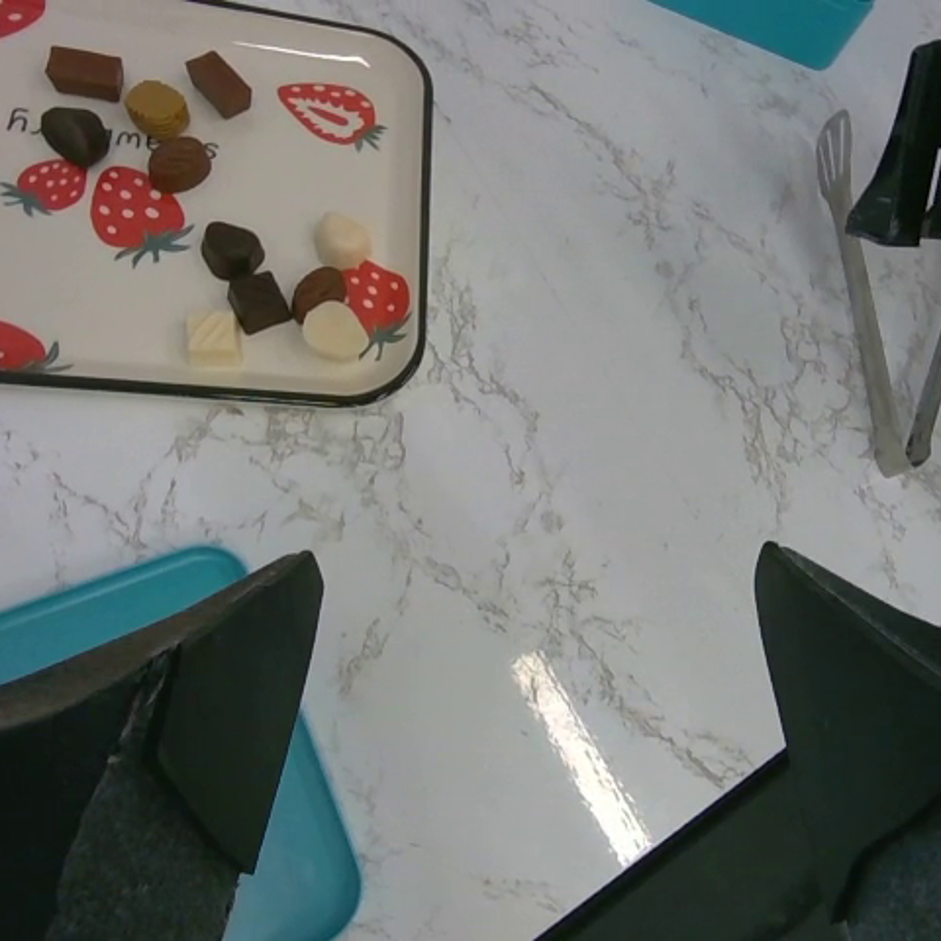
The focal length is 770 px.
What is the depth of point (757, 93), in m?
0.586
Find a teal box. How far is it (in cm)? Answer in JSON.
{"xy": [802, 30], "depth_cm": 58.7}
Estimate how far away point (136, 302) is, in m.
0.400
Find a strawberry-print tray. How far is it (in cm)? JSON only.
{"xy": [63, 275], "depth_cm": 39.5}
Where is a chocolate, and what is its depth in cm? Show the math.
Position in the image: (214, 79)
Endpoints: (197, 59), (244, 111)
Size in the image = √((244 − 197)² + (111 − 59)²) = 70 px
Actual size ≈ 3.9 cm
Depth = focal length × actual size / size in the image = 770 × 3.9 / 70 = 42.9 cm
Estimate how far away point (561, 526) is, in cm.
42.2
